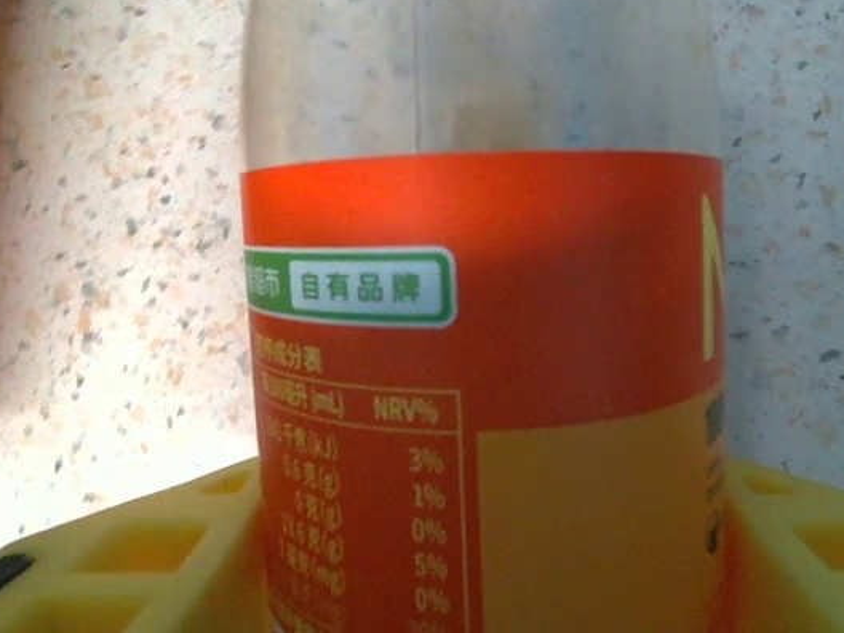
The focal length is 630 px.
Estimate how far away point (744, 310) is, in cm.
10.9
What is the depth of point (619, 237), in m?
0.061
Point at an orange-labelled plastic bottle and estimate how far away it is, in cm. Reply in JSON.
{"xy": [483, 205], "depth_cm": 5.8}
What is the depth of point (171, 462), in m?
0.124
